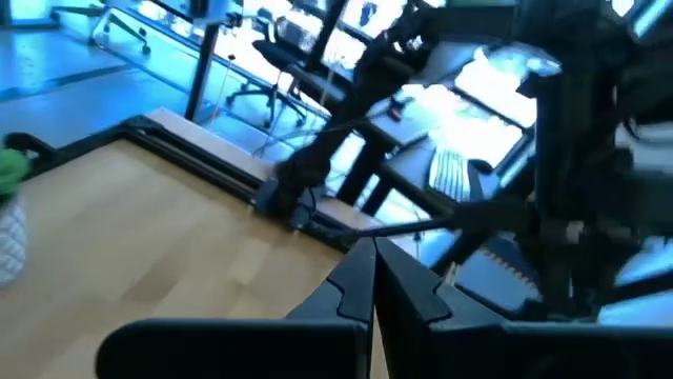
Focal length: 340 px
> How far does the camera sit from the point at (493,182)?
1.33 meters
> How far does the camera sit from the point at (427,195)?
1.00 meters
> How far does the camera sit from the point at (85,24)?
2.83 meters
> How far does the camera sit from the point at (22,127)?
1.77 meters
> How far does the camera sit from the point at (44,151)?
0.56 meters
